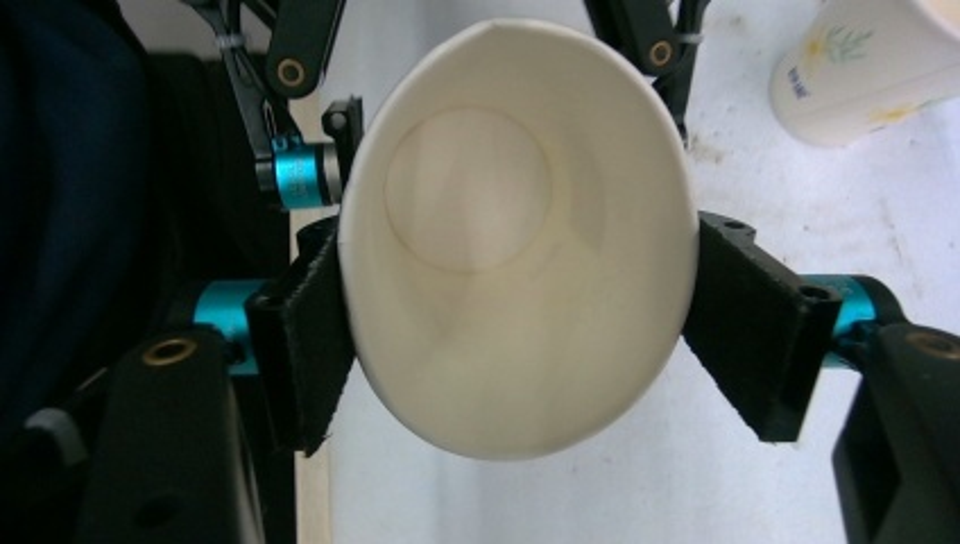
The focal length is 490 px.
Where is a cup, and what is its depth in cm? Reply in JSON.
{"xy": [510, 282], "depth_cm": 13.4}
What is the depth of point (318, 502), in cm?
19.0
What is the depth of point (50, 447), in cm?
6.1
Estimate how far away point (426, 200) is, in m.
0.132
